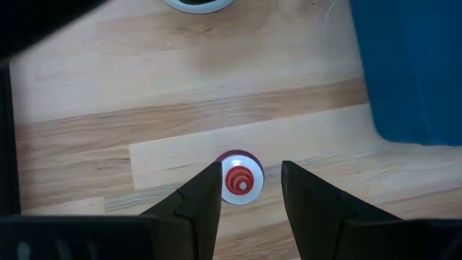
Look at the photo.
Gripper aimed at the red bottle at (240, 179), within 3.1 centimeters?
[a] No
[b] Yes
[b]
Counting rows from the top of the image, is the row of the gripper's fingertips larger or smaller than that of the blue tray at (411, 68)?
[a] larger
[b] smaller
[a]
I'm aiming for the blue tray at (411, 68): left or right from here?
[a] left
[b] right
[b]
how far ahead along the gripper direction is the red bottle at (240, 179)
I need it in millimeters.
13 millimeters
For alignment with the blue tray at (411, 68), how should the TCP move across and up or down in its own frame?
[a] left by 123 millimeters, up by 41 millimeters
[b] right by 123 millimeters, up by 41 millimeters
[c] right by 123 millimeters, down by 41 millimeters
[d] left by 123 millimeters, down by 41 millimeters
[b]
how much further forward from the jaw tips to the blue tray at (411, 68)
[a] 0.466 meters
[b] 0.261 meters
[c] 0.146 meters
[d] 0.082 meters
[d]
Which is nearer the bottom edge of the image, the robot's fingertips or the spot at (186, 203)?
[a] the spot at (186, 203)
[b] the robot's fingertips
[a]
